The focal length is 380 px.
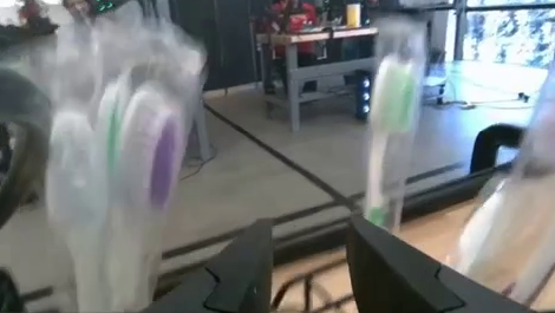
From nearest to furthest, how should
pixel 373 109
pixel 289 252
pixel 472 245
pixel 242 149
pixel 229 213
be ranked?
pixel 472 245 → pixel 373 109 → pixel 289 252 → pixel 229 213 → pixel 242 149

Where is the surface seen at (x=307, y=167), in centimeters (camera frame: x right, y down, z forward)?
(21.8, 7.8, 279.9)

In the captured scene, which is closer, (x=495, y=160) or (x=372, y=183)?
(x=372, y=183)

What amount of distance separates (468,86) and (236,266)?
187.41 inches

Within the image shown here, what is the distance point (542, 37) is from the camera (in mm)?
4166

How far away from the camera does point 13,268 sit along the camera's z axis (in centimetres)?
189.4

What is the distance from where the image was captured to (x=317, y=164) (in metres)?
2.834

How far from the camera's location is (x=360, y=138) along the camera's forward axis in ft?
10.786

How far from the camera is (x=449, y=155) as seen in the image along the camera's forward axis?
278.7cm

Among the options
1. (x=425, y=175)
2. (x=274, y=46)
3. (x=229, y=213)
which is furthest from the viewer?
(x=274, y=46)

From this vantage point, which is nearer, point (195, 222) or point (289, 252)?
point (289, 252)

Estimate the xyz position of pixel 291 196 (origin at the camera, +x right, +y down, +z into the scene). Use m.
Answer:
(0.083, 0.250, 2.386)

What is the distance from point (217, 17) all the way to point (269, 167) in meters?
2.656

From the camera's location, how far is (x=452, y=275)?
0.229ft

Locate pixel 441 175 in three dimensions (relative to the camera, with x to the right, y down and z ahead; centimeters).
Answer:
(106.5, 12.3, 248.5)

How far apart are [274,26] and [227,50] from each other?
1264 mm

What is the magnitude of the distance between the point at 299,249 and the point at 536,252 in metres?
0.254

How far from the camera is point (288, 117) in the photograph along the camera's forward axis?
3.704m

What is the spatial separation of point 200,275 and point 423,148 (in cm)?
310.8

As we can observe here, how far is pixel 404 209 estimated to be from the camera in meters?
0.397

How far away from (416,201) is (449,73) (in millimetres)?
4809

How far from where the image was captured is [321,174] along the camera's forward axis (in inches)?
104.79
